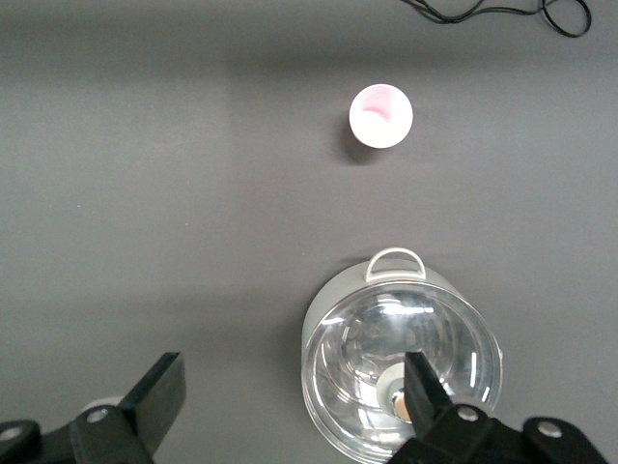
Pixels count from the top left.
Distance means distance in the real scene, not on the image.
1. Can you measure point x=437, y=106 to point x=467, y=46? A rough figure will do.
approximately 4 in
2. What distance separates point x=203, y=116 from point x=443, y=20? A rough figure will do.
approximately 14 in
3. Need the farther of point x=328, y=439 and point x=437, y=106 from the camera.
point x=437, y=106
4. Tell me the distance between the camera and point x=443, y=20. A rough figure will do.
approximately 20 in
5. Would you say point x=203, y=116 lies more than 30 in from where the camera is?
no
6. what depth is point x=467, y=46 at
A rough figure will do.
approximately 21 in
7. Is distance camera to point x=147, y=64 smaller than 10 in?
no
